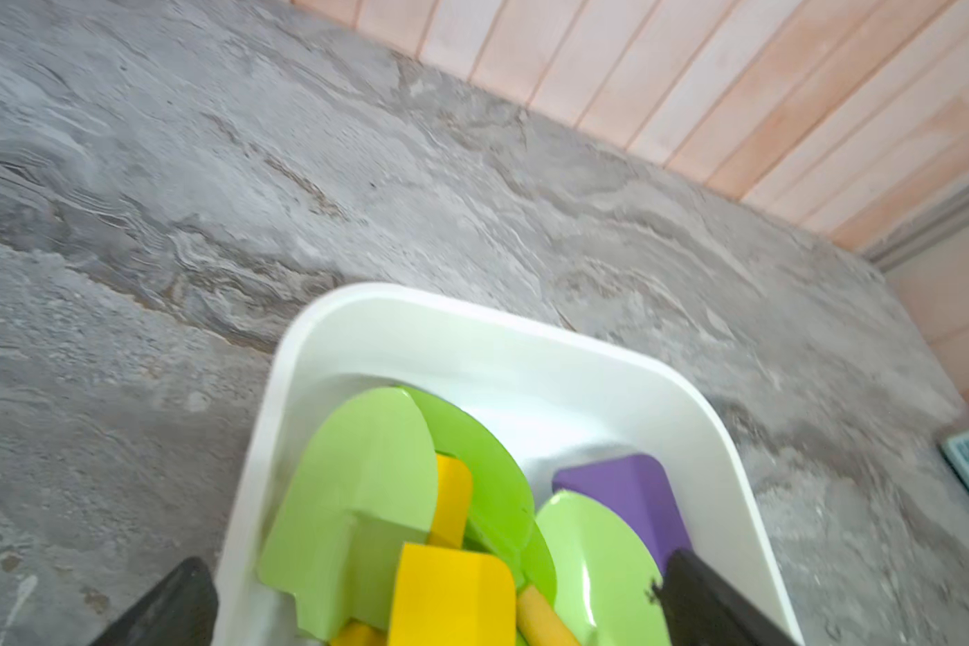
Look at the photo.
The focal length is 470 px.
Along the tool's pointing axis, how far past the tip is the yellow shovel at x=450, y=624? 4 centimeters
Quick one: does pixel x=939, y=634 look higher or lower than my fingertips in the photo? lower
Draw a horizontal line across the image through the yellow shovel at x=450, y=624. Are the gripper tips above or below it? above
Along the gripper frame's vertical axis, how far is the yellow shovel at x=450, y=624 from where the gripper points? down by 9 centimeters
